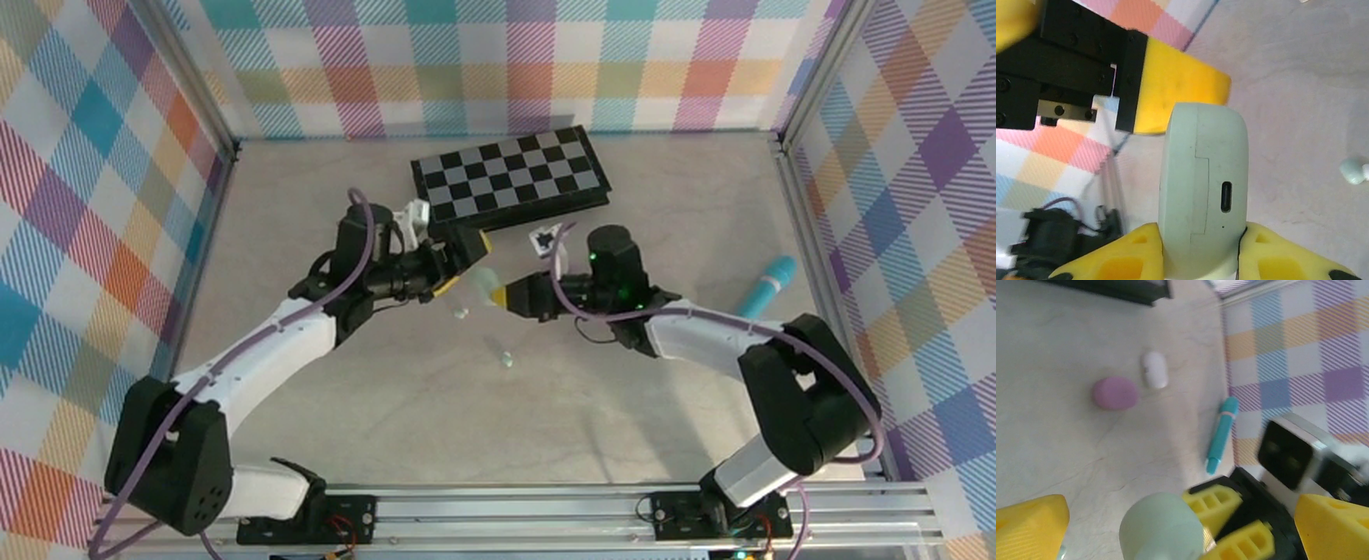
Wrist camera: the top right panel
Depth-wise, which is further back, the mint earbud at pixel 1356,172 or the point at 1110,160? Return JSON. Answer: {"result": "point at 1110,160"}
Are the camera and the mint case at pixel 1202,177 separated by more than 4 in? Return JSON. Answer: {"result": false}
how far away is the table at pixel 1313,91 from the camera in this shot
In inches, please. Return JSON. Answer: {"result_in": 11.3}
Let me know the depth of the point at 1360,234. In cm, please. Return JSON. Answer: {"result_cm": 19.8}
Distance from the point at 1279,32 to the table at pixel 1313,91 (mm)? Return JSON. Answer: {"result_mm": 130}
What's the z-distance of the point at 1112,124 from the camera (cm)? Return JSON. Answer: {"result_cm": 70.0}
